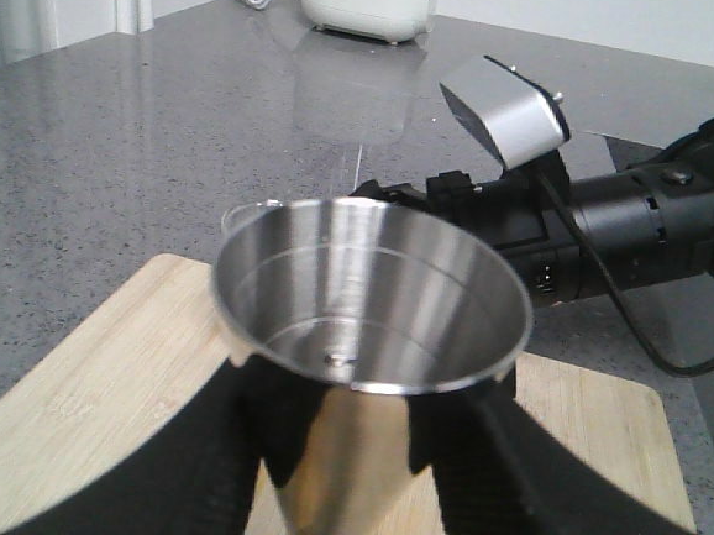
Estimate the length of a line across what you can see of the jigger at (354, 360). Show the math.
Real size ≈ 4.4 cm
Edge pixels: (244, 386), (531, 321)
Apparent size = √((531 - 244)² + (386 - 321)²) = 294 px
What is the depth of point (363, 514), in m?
0.099
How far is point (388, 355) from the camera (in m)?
0.117
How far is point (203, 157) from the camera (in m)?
0.517
